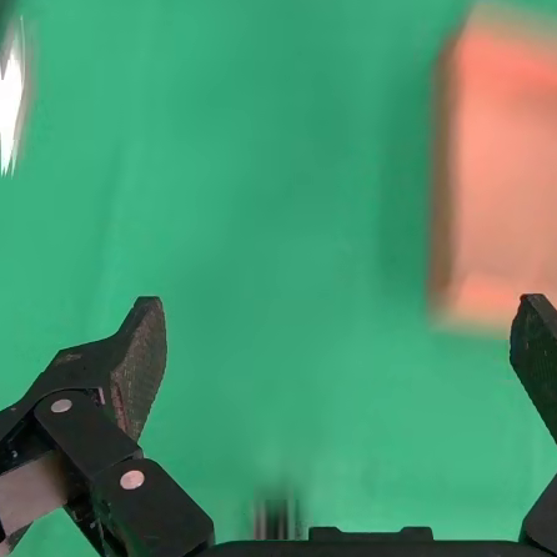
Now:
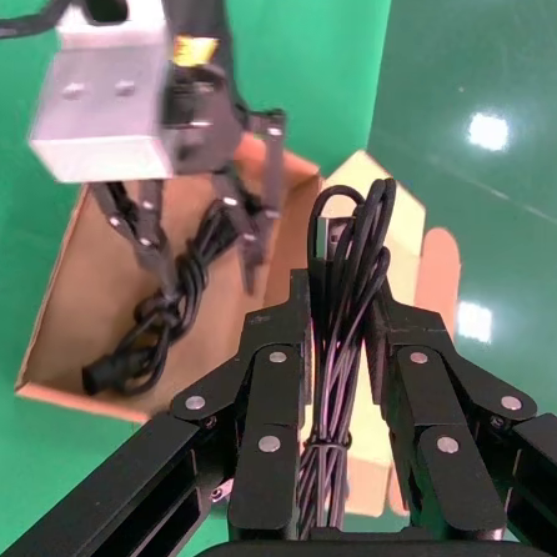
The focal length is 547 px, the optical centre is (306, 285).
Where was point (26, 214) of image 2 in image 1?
[385, 87]
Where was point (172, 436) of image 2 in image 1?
on the gripper
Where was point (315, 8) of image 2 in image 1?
out of view
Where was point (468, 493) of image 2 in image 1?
on the gripper
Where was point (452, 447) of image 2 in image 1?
on the gripper
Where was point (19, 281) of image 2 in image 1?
[395, 147]
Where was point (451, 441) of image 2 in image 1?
on the gripper
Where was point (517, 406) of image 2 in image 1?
on the gripper
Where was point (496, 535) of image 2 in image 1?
on the gripper
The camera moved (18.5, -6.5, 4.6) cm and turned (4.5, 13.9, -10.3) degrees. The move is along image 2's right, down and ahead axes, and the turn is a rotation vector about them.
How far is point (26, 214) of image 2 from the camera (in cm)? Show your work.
Same point in image 1: (385, 87)
Lens distortion: small
Without the rotation = (385, 87) rotated by (-4.5, -13.9, 10.3) degrees = (281, 141)
Disparity in x = 281 - 26 = 255 px
Pixels from centre = 281 - 306 = -25 px
Depth = (focal length * move right - pixels from centre * move ahead) / disparity = (547 * 18.5 - (-25) * 4.6) / 255 = (10119.5 - (-115)) / 255 = 10234.5 / 255 = 40.1 cm
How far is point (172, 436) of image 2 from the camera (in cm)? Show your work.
Same point in image 1: it moves with the camera, so can't triangulate
Depth by eye ≈ 9.1 cm
